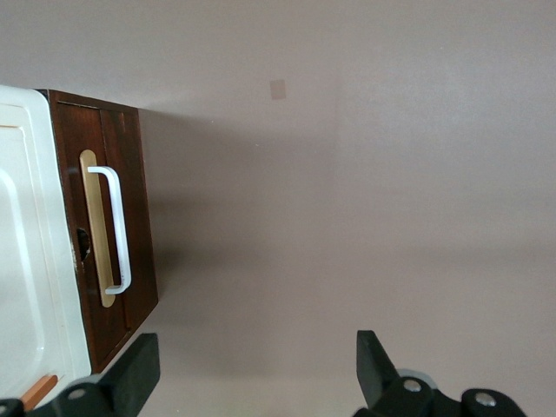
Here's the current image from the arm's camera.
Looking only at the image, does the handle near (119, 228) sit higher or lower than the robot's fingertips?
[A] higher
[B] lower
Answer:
A
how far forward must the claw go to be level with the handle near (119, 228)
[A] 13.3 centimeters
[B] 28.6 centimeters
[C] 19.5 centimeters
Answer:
B
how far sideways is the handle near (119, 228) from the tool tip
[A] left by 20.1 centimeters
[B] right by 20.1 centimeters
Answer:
A
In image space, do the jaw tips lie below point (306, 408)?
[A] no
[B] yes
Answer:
A
